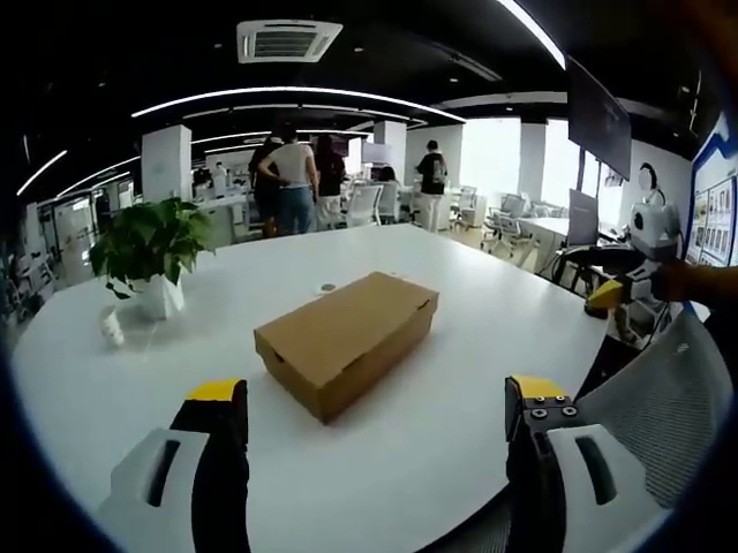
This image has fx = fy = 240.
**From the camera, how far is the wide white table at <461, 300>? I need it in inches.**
Somewhere near 24.2in.

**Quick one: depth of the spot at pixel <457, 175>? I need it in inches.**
I'd say 221.9in.

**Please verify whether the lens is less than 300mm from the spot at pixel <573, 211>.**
no

